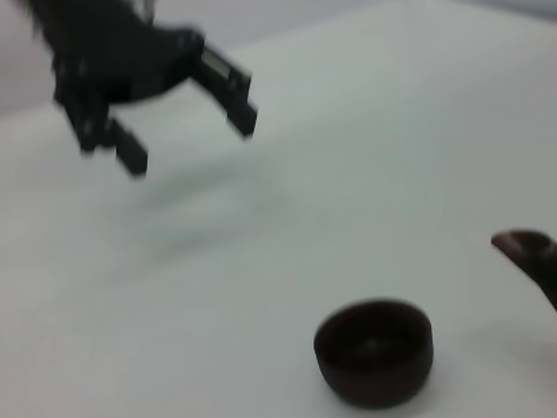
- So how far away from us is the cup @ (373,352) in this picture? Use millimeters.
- 360 mm
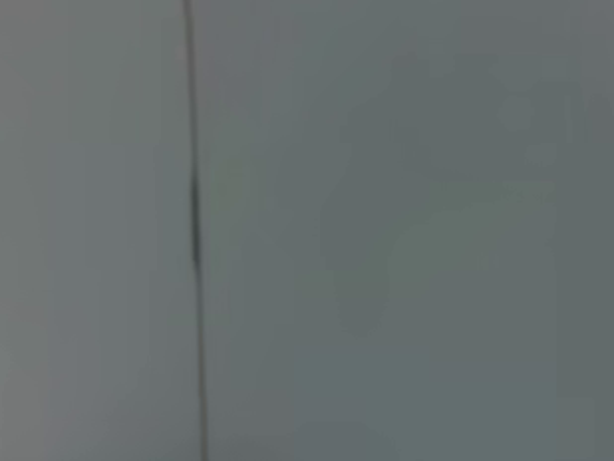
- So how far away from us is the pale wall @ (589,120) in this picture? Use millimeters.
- 463 mm
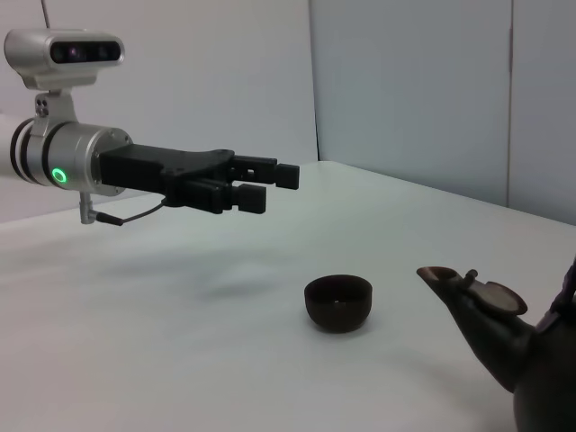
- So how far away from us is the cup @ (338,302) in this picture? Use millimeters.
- 394 mm
